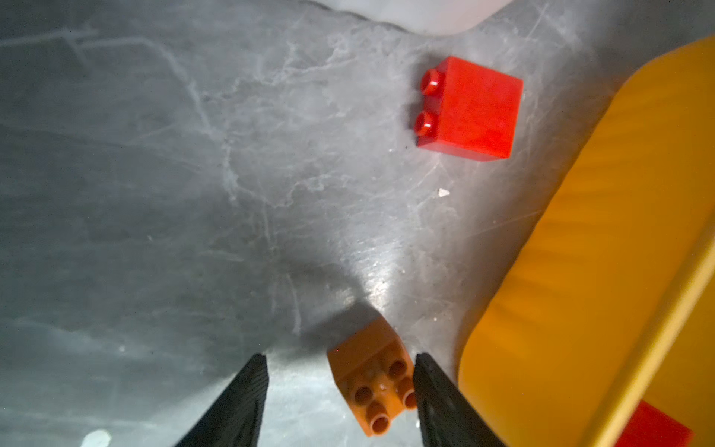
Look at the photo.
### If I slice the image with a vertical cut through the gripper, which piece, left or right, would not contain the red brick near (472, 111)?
Left

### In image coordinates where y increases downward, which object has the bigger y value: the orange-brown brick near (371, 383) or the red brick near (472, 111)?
The orange-brown brick

